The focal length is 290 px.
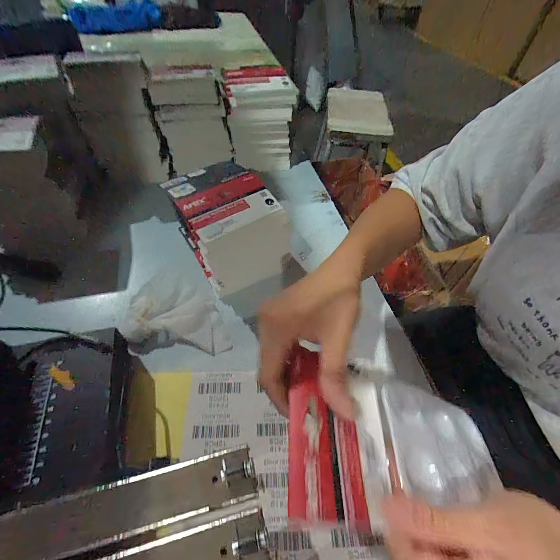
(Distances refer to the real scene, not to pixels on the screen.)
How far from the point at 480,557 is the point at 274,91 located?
55.1 cm

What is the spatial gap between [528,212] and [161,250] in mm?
412

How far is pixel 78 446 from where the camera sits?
0.764ft

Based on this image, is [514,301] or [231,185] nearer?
[514,301]

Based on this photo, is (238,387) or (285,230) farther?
(285,230)

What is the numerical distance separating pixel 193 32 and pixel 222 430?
919mm

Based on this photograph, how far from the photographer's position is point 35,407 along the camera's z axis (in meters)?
0.234

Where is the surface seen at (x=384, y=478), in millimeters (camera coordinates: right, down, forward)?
(63, 119, 175)

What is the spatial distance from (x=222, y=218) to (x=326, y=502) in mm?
256

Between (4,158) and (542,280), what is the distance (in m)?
0.531

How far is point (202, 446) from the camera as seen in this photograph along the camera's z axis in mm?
266

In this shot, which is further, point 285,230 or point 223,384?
point 285,230

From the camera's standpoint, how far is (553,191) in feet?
0.668

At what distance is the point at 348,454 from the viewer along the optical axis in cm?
18.0

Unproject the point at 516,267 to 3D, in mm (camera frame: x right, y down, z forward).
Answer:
(193, -10, 237)

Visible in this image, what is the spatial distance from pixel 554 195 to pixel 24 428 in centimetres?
42.5

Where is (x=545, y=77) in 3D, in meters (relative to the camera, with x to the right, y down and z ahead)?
(0.194, -0.148, 0.212)

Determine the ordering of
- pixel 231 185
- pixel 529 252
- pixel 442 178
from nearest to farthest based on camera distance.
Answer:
pixel 529 252
pixel 442 178
pixel 231 185

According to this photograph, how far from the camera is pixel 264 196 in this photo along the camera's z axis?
1.097 ft

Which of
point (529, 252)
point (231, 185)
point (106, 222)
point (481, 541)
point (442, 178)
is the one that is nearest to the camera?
point (481, 541)

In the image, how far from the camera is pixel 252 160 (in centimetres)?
53.5

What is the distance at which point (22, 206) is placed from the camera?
352 mm

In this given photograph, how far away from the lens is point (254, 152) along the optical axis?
52.4 centimetres
